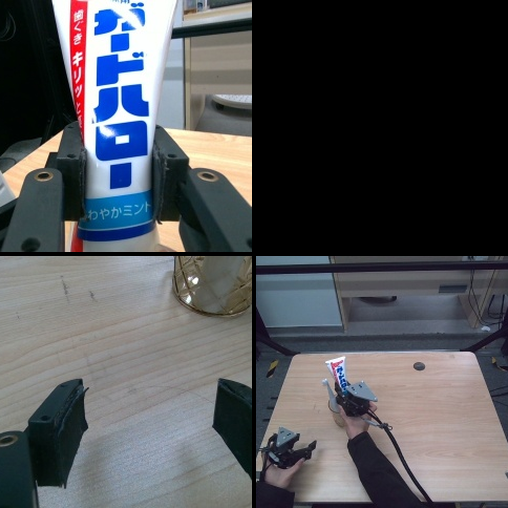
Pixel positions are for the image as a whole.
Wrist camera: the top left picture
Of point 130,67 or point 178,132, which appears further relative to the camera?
point 178,132

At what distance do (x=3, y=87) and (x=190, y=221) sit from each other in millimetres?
1313

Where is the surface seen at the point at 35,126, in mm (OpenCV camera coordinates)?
(-588, 3, 1413)

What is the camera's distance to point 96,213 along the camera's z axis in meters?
0.081

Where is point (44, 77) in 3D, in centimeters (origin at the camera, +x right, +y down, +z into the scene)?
(-45.0, -27.1, 121.2)

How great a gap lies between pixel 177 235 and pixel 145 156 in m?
0.178

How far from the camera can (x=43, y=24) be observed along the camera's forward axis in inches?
43.96

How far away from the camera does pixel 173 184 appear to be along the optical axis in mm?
79

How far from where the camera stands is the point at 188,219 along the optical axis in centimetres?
7.3

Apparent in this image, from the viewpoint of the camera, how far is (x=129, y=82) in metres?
0.085

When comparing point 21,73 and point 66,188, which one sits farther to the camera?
point 21,73

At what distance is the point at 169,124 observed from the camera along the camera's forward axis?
1.386 metres

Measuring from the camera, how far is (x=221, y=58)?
116.4cm

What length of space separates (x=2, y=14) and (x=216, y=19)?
1.015 metres

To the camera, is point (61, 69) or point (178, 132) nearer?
point (178, 132)

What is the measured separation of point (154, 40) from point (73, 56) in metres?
0.032

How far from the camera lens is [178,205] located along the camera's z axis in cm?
7.9

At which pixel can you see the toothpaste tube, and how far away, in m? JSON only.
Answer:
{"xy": [117, 105], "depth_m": 0.085}
